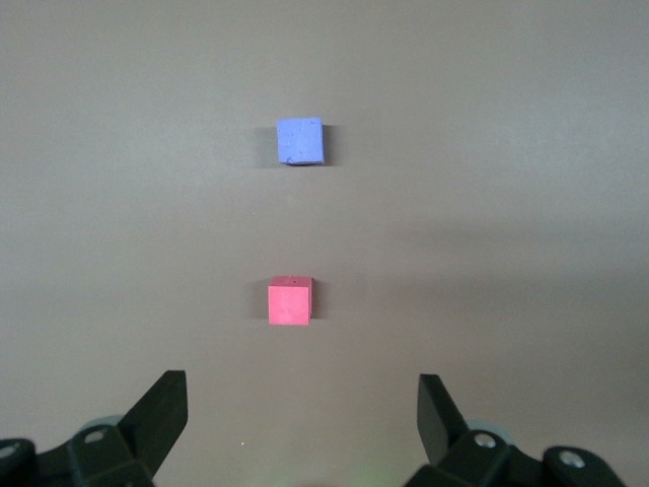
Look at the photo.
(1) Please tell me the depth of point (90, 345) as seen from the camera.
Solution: 26.1 inches
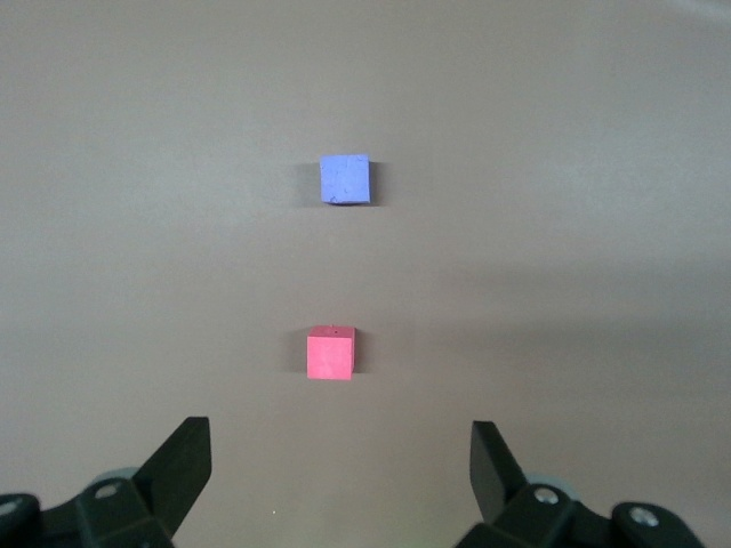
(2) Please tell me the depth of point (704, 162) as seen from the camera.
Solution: 23.9 inches
